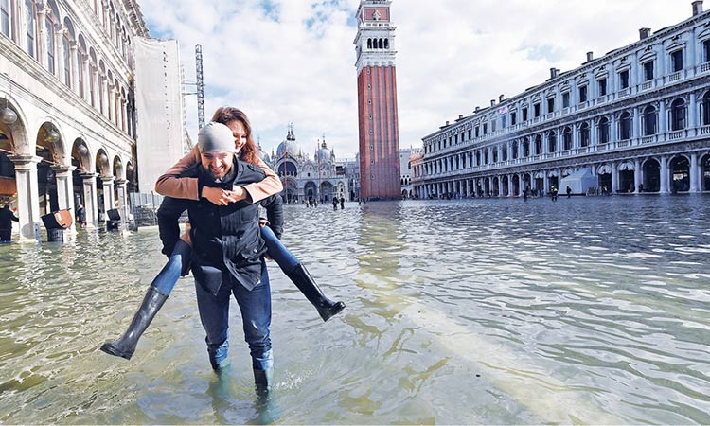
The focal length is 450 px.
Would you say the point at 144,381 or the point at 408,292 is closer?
the point at 144,381

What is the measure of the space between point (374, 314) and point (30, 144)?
1257 cm

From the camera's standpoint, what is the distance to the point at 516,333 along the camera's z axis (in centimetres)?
373

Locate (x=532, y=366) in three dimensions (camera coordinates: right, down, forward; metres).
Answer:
(1.20, 1.04, 3.06)

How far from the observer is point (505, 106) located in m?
53.0

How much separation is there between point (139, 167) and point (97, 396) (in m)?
25.9

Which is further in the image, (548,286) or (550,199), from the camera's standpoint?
(550,199)

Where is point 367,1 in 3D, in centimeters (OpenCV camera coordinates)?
(194, -3213, 6894)

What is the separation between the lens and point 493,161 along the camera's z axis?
56.2 metres

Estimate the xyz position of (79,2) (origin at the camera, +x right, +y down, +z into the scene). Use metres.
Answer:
(-10.41, -7.95, 17.12)

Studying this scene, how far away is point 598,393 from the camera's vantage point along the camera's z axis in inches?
105

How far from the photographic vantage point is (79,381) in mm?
3053

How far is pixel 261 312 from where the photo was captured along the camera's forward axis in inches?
109

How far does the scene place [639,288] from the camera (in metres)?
5.02

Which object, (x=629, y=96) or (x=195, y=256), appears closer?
(x=195, y=256)

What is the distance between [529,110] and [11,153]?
4746 cm

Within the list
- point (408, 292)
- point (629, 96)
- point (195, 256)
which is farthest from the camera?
point (629, 96)

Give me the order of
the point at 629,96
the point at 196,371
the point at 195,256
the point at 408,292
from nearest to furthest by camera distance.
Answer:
1. the point at 195,256
2. the point at 196,371
3. the point at 408,292
4. the point at 629,96

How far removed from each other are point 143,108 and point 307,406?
88.1ft

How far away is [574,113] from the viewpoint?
42.0 metres

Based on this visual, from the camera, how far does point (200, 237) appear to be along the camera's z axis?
263cm

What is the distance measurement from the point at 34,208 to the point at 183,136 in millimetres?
14585

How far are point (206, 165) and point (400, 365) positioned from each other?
187cm
